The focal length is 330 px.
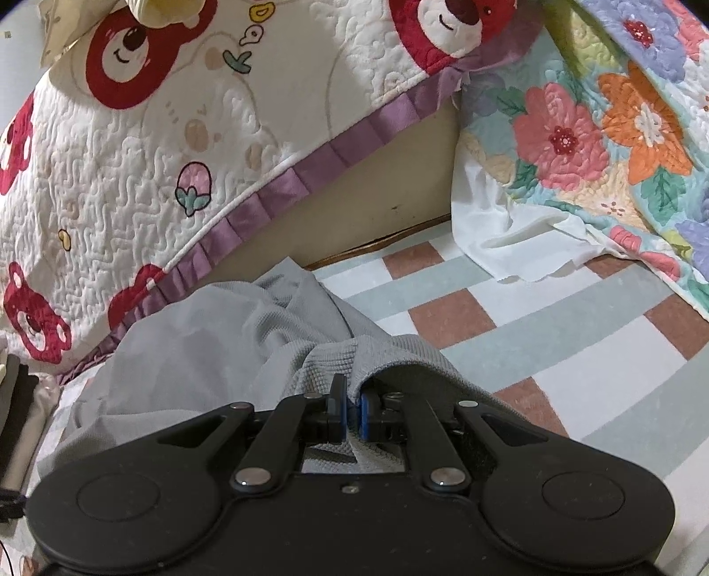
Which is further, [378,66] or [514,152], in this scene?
[514,152]

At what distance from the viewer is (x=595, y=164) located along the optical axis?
350 millimetres

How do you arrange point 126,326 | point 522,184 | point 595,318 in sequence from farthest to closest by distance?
1. point 126,326
2. point 522,184
3. point 595,318

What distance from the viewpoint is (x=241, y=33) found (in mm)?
304

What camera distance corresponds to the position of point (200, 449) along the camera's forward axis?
63 mm

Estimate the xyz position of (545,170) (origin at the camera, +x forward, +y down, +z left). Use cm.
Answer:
(39.2, -19.6, -28.5)

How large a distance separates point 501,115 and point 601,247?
21.9 cm

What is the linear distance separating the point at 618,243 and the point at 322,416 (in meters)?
0.36

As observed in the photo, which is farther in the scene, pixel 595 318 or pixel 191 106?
pixel 191 106

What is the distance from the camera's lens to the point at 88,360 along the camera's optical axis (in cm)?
53.9

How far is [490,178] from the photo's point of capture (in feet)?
1.34

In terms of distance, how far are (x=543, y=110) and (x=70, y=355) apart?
97.9cm

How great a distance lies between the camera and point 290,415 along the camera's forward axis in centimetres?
8.5

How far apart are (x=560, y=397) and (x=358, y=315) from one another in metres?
0.20

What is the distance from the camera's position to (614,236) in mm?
274

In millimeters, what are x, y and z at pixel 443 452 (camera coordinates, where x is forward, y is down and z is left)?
(65, 32, -20)

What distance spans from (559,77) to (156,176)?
0.59 m

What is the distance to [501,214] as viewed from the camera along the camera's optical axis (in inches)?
15.81

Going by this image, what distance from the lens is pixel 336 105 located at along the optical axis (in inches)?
14.27

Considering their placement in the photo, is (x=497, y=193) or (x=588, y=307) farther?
(x=497, y=193)

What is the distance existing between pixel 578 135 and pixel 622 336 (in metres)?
0.31

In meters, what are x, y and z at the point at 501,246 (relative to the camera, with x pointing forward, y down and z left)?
(0.366, -0.070, -0.183)

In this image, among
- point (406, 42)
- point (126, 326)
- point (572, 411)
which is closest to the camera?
point (572, 411)
